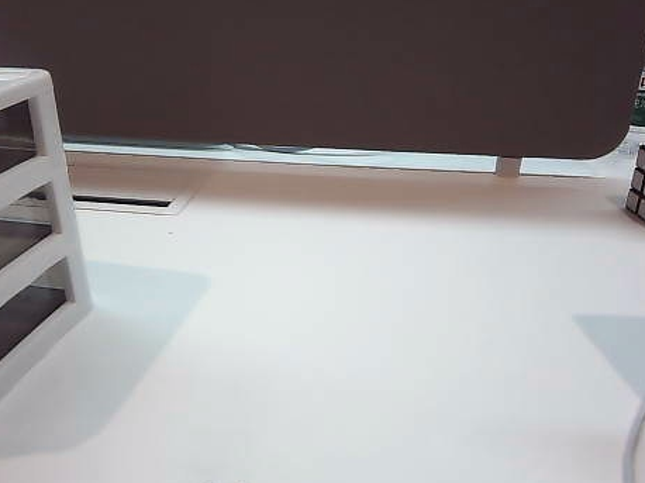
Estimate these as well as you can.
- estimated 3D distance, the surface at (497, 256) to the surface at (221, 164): 33.3 cm
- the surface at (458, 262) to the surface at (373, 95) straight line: 21.3 cm
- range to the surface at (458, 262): 51.5 cm
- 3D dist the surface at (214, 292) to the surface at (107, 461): 17.0 cm
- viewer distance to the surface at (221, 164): 71.6 cm
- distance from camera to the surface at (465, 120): 64.4 cm
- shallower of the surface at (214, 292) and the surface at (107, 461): the surface at (107, 461)
